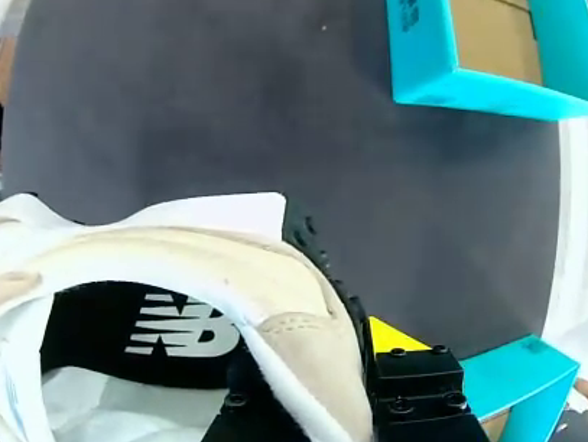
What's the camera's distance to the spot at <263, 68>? 34.0 centimetres
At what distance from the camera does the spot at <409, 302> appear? 39.6 centimetres
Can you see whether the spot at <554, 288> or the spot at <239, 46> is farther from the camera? the spot at <554, 288>
